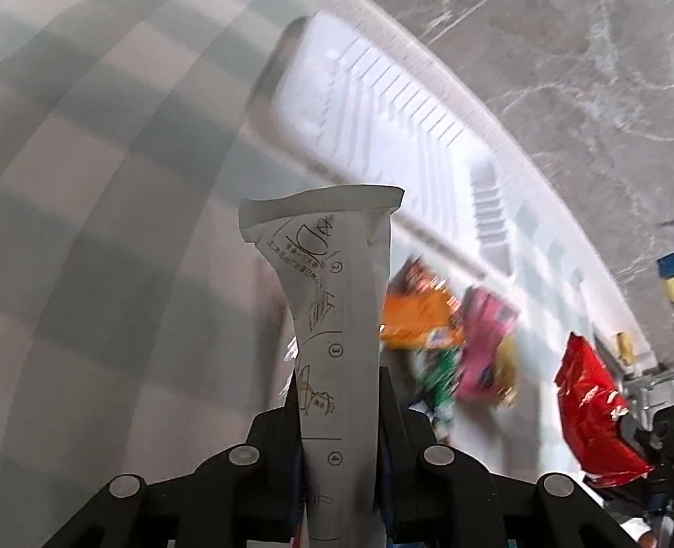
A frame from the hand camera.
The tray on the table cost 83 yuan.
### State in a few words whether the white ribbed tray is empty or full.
Empty

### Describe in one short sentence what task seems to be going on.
Robot grippers seem to be picking up small packets from a table, perhaps to put them in the tray.

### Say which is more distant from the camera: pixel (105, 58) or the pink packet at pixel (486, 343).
the pink packet at pixel (486, 343)

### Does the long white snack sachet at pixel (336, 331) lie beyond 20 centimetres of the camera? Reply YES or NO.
NO

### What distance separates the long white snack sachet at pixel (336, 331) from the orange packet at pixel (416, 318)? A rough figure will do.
15 centimetres

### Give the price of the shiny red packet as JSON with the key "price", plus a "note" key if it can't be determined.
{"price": null, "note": "can't tell from the photo"}

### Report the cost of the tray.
83 yuan

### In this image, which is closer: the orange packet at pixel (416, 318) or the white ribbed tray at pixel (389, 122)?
the orange packet

